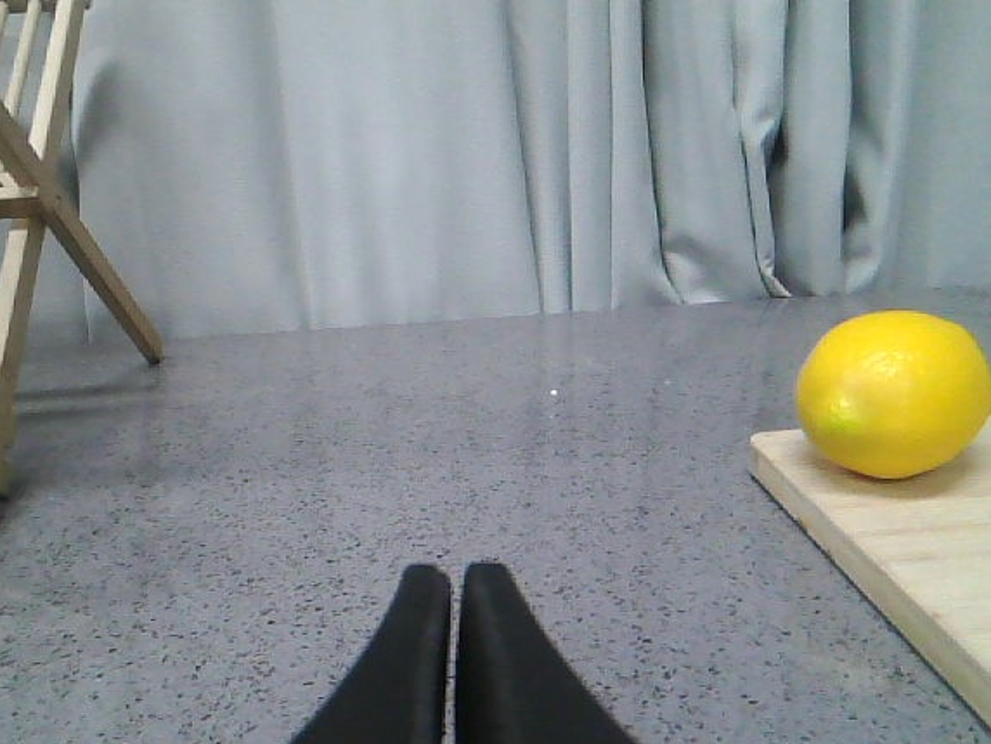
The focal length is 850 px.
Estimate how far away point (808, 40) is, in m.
0.643
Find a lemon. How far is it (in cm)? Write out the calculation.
Pixel: (896, 385)
Edge pixels: (879, 313), (911, 474)
Apparent span = √((911 - 879)² + (474 - 313)²) = 164 px
Physical span ≈ 6.6 cm
Depth = focal length · physical span / apparent span = 850 · 6.6 / 164 = 34.2 cm
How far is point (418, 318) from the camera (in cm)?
71.8
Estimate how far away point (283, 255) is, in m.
0.698
